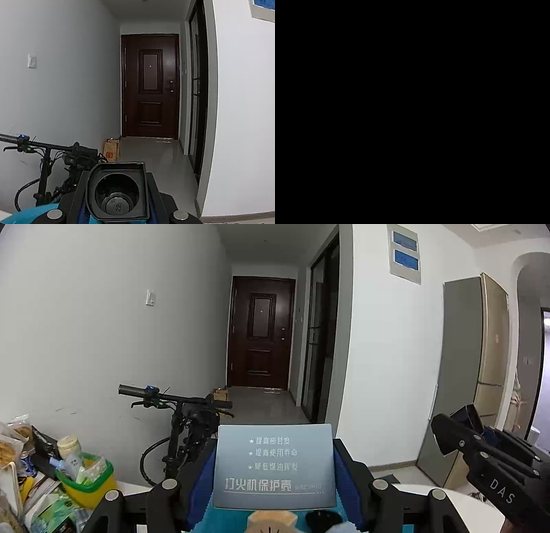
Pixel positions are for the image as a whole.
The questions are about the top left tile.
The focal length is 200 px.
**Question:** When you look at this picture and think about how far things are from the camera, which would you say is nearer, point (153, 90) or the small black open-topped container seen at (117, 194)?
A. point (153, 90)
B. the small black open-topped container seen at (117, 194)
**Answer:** B. the small black open-topped container seen at (117, 194)

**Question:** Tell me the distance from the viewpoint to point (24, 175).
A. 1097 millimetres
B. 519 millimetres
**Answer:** A. 1097 millimetres

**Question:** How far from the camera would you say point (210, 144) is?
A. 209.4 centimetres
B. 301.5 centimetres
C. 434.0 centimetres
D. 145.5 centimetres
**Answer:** D. 145.5 centimetres

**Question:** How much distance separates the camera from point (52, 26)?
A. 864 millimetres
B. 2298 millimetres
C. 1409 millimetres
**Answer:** C. 1409 millimetres

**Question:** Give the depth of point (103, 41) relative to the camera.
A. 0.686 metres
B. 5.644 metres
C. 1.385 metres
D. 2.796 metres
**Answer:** D. 2.796 metres

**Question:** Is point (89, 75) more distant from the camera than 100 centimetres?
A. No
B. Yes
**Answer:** B. Yes

